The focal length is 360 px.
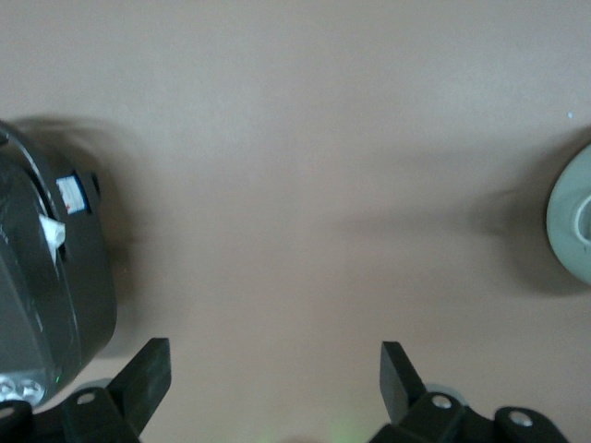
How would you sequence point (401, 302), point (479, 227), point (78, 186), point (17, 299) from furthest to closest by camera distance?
1. point (401, 302)
2. point (479, 227)
3. point (78, 186)
4. point (17, 299)

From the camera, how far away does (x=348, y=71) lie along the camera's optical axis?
0.508 m

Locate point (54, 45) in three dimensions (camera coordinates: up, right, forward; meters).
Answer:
(0.259, -0.351, 0.510)

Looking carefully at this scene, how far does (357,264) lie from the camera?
58.3 centimetres

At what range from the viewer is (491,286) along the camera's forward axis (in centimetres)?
58.5

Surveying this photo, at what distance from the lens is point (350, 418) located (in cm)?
66.0

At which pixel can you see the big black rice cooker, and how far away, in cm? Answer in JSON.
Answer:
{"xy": [46, 278], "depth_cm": 42.2}

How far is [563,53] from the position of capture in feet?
1.616

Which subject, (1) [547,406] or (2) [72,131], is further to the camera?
(1) [547,406]

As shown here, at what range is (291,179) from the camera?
550 mm

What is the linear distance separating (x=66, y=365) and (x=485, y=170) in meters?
0.644

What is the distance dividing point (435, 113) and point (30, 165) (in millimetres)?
534

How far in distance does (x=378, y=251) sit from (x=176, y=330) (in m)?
0.373

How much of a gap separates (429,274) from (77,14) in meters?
0.653

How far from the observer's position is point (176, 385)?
0.655 m

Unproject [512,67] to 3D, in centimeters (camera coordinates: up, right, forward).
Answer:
(22.2, 30.2, 49.9)

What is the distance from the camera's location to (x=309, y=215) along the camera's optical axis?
0.564 meters

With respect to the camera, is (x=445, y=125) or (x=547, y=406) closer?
(x=445, y=125)
